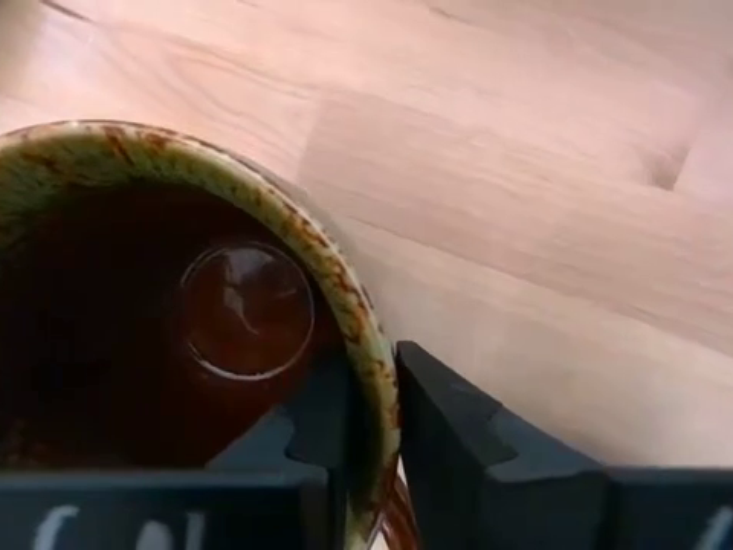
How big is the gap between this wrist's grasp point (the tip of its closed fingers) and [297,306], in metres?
0.06

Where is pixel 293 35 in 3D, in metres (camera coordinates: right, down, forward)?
(-0.028, -0.093, 0.191)

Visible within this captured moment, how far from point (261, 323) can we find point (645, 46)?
6.40 inches

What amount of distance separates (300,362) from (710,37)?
0.580ft

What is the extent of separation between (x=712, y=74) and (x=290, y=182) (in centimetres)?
15.2

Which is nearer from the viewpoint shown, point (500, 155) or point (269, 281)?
point (269, 281)

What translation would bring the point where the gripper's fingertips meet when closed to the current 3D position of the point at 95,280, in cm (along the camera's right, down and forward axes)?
(-7.7, -1.7, 2.1)

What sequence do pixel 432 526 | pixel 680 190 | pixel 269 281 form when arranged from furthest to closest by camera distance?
pixel 680 190, pixel 269 281, pixel 432 526

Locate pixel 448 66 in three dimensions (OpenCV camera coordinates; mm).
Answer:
(30, -77, 186)

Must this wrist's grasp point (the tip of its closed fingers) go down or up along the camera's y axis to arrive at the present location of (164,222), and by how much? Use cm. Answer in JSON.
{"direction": "up", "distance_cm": 3.3}

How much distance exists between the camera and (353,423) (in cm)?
8.7

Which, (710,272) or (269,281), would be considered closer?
(269,281)

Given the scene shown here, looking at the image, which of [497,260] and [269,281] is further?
[497,260]

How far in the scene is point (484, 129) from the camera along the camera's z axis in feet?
0.61

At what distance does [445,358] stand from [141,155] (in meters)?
0.14

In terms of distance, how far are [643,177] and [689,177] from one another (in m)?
0.01

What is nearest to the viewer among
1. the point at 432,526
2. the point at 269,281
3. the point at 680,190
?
the point at 432,526

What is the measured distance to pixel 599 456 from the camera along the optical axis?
0.622 ft

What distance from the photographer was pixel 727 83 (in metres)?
0.18

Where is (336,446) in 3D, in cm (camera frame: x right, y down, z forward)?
(-0.4, 2.2, 6.3)

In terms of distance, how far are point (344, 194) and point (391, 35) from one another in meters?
0.06

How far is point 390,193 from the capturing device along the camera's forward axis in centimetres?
19.1

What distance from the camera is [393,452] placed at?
0.08 metres

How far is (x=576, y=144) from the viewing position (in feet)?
0.60

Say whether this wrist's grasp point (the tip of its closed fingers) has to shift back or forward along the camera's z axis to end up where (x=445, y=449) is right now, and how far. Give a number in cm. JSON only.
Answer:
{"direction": "back", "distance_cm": 3.7}

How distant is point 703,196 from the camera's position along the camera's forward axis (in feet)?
0.59

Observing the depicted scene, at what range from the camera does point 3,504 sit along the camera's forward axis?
3.3cm
